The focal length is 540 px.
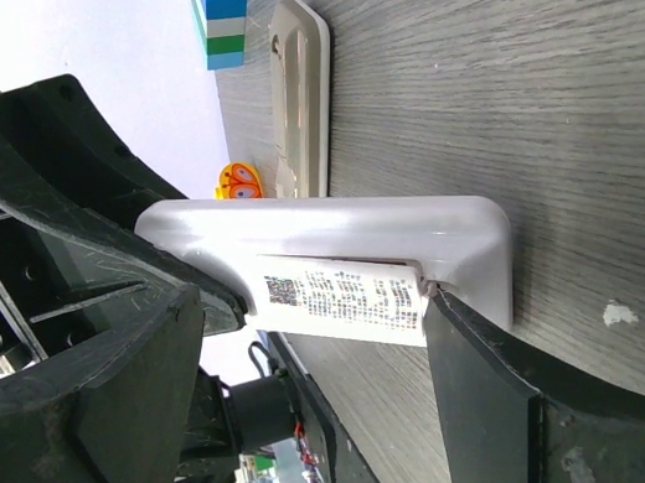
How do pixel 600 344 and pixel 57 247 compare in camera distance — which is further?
pixel 57 247

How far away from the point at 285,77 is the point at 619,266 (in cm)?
19.3

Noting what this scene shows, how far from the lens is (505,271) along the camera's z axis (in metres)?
0.149

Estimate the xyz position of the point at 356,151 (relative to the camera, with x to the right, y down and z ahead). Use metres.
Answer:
(0.017, -0.044, 0.262)

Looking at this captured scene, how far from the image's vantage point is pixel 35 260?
196 millimetres

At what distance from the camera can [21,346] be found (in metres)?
0.202

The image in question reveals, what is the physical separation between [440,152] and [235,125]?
42.5 centimetres

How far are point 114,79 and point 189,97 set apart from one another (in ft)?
0.306

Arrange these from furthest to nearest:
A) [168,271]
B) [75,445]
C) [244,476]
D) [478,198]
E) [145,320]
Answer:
[244,476]
[168,271]
[478,198]
[145,320]
[75,445]

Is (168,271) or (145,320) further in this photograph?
(168,271)

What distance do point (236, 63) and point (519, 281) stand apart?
1.237 feet

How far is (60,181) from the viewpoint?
21.3 centimetres

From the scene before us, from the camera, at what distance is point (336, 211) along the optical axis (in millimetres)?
162

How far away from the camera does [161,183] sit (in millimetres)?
215

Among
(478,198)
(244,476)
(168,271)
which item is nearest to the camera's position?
(478,198)

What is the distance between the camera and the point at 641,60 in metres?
0.106

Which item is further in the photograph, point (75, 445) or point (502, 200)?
point (502, 200)

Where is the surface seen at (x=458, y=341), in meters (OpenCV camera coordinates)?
(0.029, 0.021, 0.115)

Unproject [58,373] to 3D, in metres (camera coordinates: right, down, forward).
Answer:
(-0.042, 0.021, 0.086)

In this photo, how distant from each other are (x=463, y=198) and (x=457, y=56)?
0.047m

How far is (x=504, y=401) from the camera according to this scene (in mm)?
86

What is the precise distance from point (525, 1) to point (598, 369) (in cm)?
9.5

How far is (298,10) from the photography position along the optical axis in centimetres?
26.1
